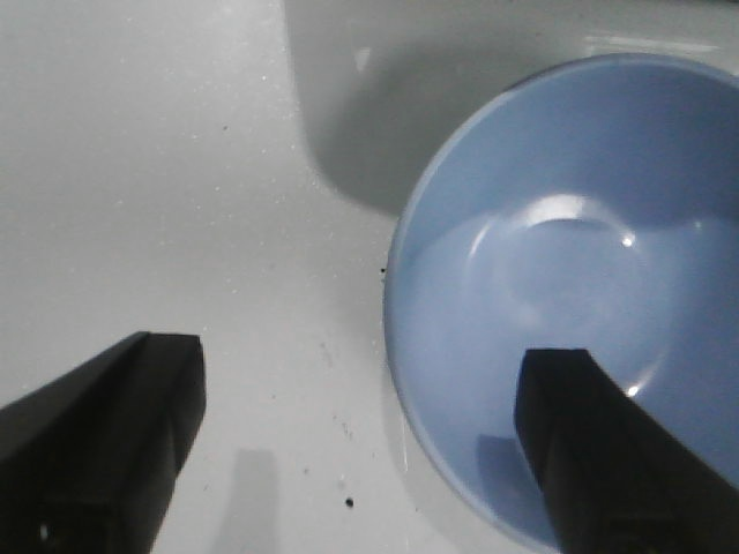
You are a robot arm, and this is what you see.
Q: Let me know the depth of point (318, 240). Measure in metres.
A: Looks like 0.22 m.
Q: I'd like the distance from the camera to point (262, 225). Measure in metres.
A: It's about 0.22 m away.
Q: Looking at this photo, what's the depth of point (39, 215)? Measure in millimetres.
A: That's 216 mm.
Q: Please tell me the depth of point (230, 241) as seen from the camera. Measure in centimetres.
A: Estimated at 22 cm.
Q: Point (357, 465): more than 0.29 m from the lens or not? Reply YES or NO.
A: NO
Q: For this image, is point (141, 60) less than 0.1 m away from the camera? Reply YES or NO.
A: NO
